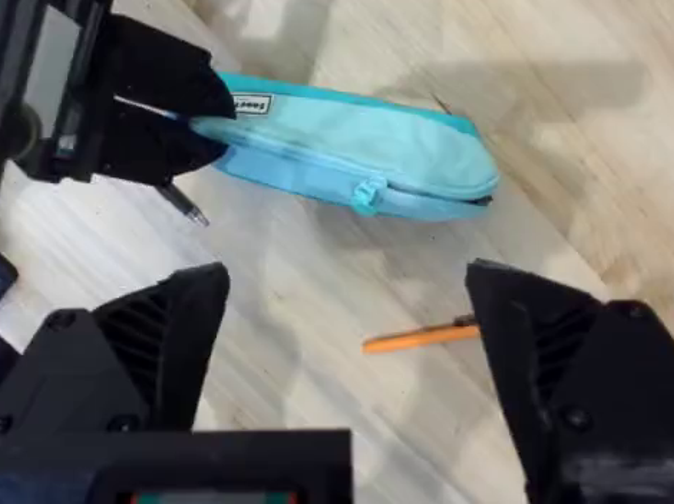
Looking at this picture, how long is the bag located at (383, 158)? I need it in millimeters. Around 200 mm.
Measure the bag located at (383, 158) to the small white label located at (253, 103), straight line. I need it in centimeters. Around 10.6 cm.
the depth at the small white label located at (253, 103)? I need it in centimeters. Around 37.5 cm.
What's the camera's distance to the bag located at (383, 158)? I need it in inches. Around 13.4 in.
